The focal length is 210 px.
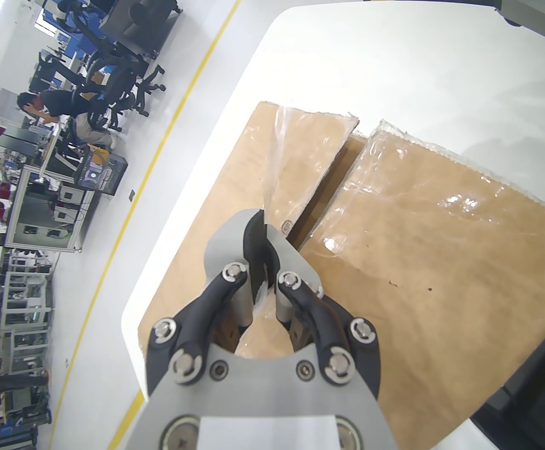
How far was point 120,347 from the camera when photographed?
1852 millimetres

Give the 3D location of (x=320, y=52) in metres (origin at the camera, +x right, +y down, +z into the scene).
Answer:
(0.104, -0.324, 0.363)

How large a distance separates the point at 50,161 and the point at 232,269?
340.1cm

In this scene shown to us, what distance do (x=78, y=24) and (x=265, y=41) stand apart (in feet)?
8.59

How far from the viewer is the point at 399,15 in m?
0.29

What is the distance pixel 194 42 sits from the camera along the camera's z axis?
2.02 m

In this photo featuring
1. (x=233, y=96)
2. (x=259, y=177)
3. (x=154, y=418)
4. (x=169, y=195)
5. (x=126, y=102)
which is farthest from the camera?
(x=126, y=102)

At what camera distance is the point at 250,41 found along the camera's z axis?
1.53 m

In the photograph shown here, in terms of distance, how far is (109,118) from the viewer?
269.6 cm

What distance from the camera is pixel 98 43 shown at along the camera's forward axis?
1777mm

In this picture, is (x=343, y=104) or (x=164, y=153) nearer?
(x=343, y=104)

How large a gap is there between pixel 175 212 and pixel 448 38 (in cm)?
61.0

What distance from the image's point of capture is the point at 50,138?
7.131 ft

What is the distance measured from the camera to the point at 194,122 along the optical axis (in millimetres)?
1745

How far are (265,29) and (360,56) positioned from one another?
5.438ft

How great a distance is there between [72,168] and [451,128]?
11.098 ft

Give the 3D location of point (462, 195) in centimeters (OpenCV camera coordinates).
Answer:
(10.3, -1.6, 10.0)

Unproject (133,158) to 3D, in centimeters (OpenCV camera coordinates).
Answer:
(-153.6, -79.6, 233.5)

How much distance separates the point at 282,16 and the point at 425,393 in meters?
0.66

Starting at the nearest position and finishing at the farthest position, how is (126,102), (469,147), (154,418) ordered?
(154,418) → (469,147) → (126,102)

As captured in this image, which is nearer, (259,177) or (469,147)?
(259,177)

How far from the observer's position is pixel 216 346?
0.07m

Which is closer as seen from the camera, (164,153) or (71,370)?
(164,153)
